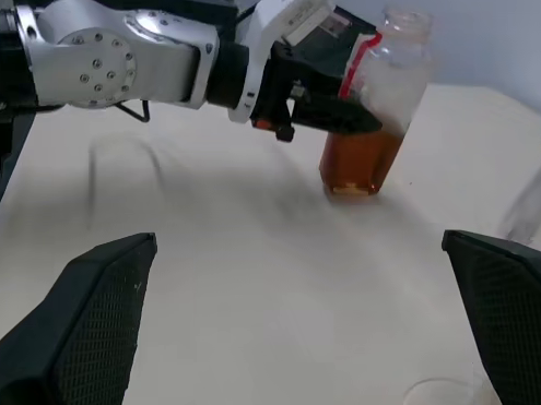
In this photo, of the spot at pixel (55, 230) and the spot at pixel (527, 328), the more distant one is the spot at pixel (55, 230).
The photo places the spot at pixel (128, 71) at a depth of 30 centimeters.
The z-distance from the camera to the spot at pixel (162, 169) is 40 centimeters.
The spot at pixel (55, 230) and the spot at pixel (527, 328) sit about 31 centimeters from each other.
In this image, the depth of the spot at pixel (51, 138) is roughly 41 centimeters.
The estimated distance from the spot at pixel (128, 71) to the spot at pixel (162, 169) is 12 centimeters.
